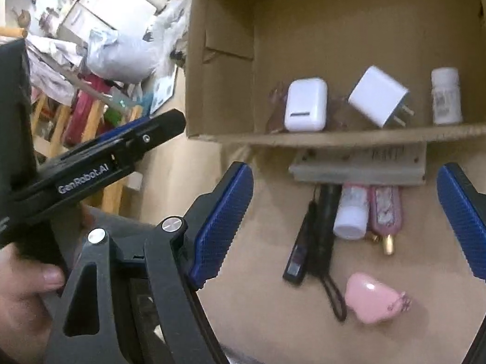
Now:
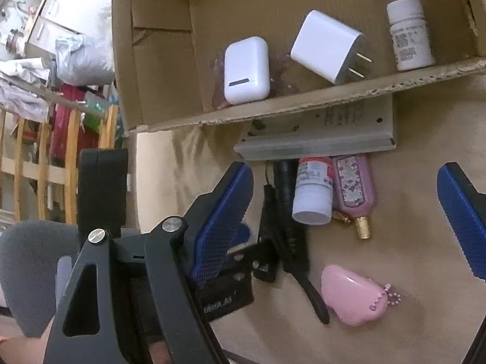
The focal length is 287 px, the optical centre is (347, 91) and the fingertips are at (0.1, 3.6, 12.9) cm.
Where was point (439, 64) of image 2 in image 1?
[466, 122]
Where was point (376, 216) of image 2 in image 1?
[401, 236]
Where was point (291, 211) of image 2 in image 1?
[332, 226]
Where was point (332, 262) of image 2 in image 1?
[358, 270]
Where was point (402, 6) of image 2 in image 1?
[444, 74]
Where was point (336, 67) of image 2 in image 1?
[385, 115]
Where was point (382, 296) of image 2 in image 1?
[399, 301]
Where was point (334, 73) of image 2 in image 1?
[383, 120]
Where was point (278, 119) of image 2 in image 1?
[331, 150]
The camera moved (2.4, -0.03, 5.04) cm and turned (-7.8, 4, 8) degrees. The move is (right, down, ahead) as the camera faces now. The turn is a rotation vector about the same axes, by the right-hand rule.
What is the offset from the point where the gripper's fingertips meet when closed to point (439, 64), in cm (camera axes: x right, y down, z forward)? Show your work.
In image 1: (466, 122)
Lens distortion: small
Corrected for the turn = (466, 122) rotated by (7.8, -4, -8) degrees = (443, 68)
Disparity in x = 443 - 439 = 4 px, too small to triangulate
Estimated depth: about 18.8 cm
Right of the camera: about 6.3 cm
Down from the camera: about -1.8 cm
Offset = (right, down, depth) - fingertips = (6.3, -1.8, 18.8) - (0.1, 3.6, 12.9) = (6.2, -5.4, 5.9) cm
Would closing now pinch that exact spot? no
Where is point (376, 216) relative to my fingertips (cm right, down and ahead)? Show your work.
In image 1: (401, 236)
Lens distortion: too large to triangulate
Estimated depth: about 17.8 cm
Right of the camera: about 1.9 cm
Down from the camera: about 8.4 cm
Offset = (right, down, depth) - fingertips = (1.9, 8.4, 17.8) - (0.1, 3.6, 12.9) = (1.8, 4.8, 4.9) cm
Would closing now pinch that exact spot? no
